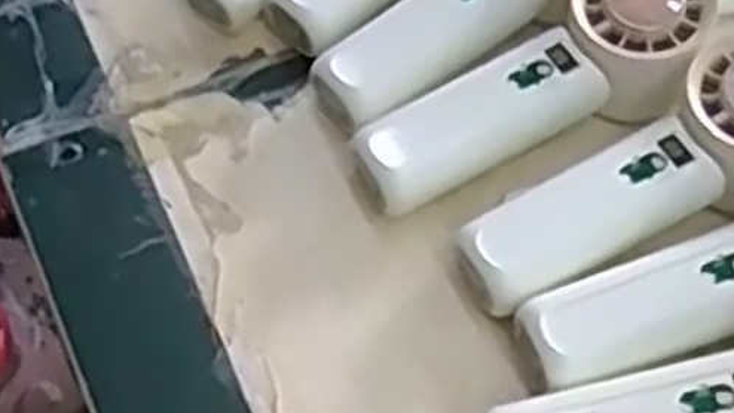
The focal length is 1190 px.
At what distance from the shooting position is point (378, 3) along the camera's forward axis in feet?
1.68

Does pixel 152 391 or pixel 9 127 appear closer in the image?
pixel 152 391

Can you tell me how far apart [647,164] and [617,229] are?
0.098ft

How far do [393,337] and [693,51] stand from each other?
16.4 centimetres

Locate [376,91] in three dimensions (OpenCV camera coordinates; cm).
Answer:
(0.4, -4.6, 47.8)

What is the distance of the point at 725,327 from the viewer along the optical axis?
41.9cm

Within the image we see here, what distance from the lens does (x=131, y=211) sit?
0.47 meters

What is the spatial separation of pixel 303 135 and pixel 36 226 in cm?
11.4

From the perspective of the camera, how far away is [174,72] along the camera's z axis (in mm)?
517

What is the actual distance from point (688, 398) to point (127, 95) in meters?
0.26

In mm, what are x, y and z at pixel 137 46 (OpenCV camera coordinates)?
(-102, -71, 529)

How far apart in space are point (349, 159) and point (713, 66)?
15.0 cm

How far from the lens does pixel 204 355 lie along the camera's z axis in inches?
17.30

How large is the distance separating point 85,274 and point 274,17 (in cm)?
14.9

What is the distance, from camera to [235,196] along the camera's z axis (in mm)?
480

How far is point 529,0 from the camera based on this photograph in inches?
19.96

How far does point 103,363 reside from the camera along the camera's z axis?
43.7cm

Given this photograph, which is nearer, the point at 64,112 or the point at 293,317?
the point at 293,317

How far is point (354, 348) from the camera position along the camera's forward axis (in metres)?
0.44

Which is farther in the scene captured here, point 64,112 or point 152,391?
point 64,112

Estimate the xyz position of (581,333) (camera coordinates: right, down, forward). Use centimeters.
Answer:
(7.6, 4.5, 42.0)
